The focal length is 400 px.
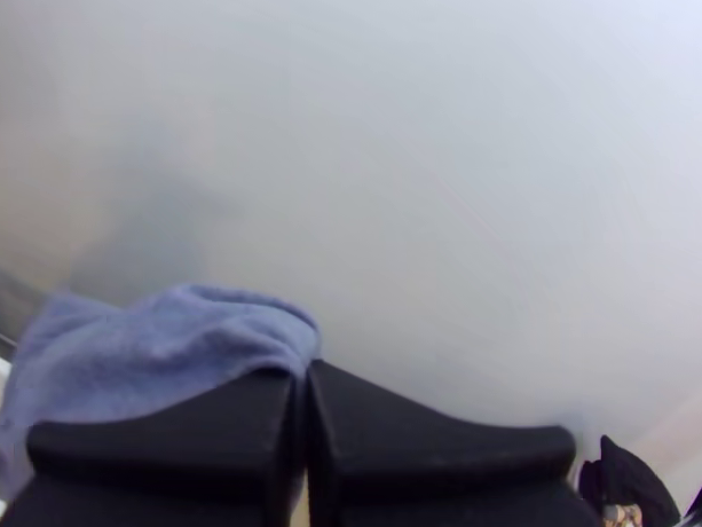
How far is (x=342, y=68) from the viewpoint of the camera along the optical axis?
1.321 ft

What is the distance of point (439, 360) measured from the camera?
0.671 metres

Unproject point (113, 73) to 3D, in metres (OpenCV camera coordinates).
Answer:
(-0.286, -0.239, 0.384)

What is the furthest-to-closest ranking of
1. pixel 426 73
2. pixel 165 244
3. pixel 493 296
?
pixel 493 296
pixel 165 244
pixel 426 73

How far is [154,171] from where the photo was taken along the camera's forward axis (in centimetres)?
46.4

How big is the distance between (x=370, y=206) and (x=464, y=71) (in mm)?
208

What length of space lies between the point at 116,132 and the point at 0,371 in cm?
33.5

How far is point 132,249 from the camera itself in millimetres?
527

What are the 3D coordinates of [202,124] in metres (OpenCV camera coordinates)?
(-0.176, -0.170, 0.433)

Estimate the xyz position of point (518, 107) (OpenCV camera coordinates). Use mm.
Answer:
(209, -188, 426)

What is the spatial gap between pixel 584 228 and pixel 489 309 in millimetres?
201

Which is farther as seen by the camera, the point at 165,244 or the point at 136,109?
the point at 165,244

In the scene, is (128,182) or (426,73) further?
(128,182)

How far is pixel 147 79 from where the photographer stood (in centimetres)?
39.4

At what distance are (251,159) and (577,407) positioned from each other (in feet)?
2.921

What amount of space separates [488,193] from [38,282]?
76.0 centimetres

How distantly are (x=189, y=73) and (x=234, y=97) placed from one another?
0.063 m

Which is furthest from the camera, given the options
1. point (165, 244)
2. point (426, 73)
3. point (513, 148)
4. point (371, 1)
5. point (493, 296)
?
point (493, 296)

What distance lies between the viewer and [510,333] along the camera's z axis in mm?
640

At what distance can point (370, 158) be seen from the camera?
0.466 metres

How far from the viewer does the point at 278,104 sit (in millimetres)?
425

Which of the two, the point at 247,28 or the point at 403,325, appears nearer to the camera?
the point at 247,28

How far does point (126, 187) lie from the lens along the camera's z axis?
1.553 ft
